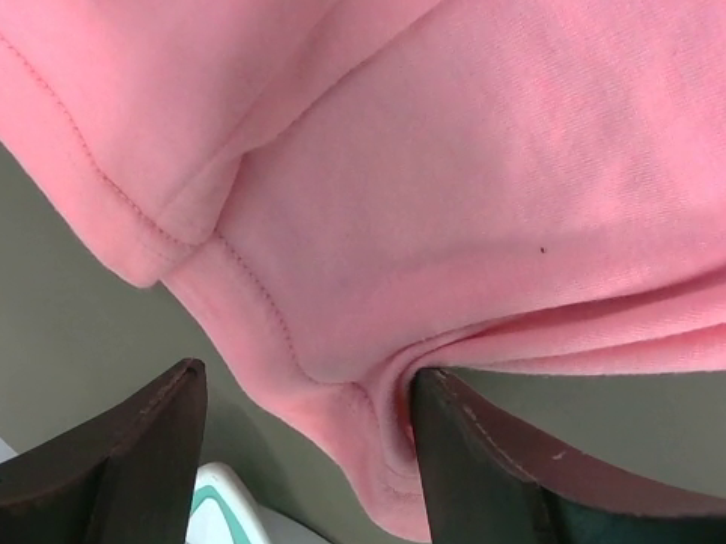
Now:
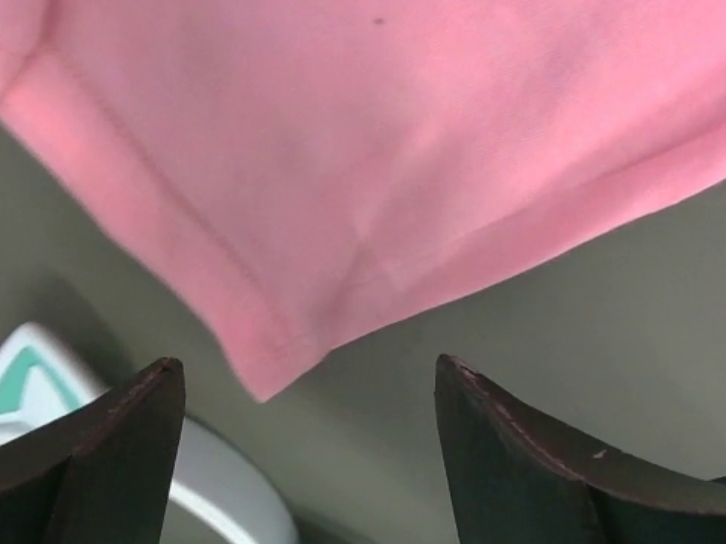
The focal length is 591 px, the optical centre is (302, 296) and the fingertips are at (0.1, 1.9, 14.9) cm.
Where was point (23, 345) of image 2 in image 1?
[205, 484]
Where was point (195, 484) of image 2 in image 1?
out of view
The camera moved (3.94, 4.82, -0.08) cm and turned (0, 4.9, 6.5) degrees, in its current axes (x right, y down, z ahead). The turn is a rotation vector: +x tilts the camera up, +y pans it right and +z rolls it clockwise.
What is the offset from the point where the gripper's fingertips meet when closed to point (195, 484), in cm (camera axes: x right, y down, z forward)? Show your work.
In image 1: out of view, so can't triangulate
Depth by eye ~ 19.3 cm
Right of the camera = (x - centre x) * depth / focal length = (195 - 302) * 19.3 / 591 = -3.5 cm
Down from the camera = (y - centre y) * depth / focal length = (484 - 296) * 19.3 / 591 = 6.1 cm
Offset = (right, down, depth) - fingertips = (-3.5, 6.1, 19.3) - (0.1, 1.9, 14.9) = (-3.6, 4.2, 4.4) cm
Would closing now pinch that exact spot? no
